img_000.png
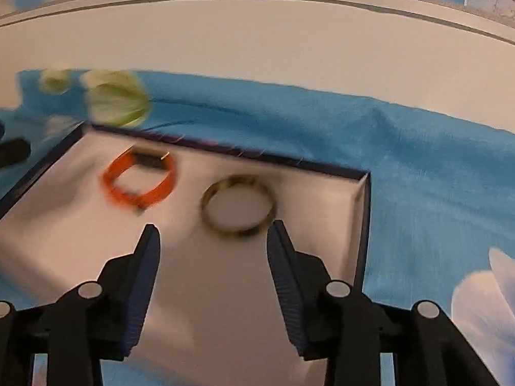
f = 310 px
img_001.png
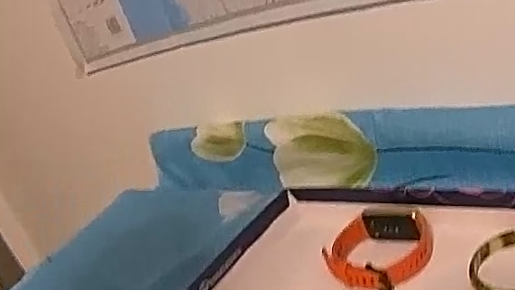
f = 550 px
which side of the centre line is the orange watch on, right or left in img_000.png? Left
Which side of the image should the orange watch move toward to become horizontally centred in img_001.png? Left
